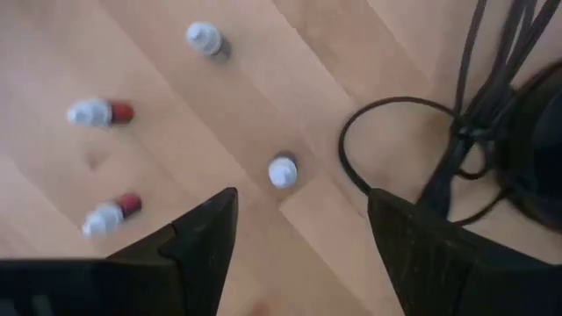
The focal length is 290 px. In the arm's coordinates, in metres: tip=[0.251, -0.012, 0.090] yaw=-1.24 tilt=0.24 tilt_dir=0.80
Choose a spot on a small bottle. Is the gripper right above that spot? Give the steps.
Small bottle: pixel (110, 213)
Spot straight below the gripper: (311, 163)
Offset right in the image ≈ -0.137 m
Offset up in the image ≈ -0.032 m
Image right, in the arm's axes = (cos(yaw), sin(yaw)) = (cos(-1.24), sin(-1.24)) = (0.325, -0.946)
Image up, in the arm's axes = (-sin(yaw), cos(yaw)) = (0.946, 0.325)
Move = offset right × image right + offset up × image up = -0.137 × (0.325, -0.946) + (-0.032) × (0.946, 0.325) = (-0.075, 0.119) m
New position = tip + move = (0.251, -0.012) + (-0.075, 0.119) = (0.176, 0.107) m
Distance to move = √((-0.075)² + 0.119²) = 0.141 m
Lined up (within 0.02 m)? 0.141 ≥ 0.02, so no
